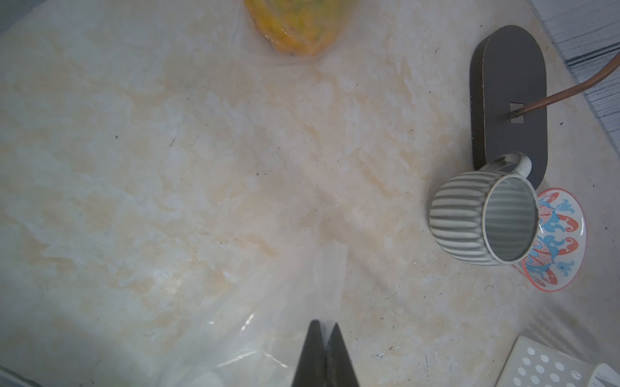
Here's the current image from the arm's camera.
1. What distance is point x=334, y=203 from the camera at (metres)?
0.244 metres
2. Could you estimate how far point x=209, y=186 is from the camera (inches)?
8.2 inches
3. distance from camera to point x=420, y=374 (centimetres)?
27.8 centimetres
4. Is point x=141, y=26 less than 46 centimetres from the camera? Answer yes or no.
yes
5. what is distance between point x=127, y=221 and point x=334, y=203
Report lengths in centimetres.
19.4 centimetres
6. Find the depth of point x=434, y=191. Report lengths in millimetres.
280 millimetres
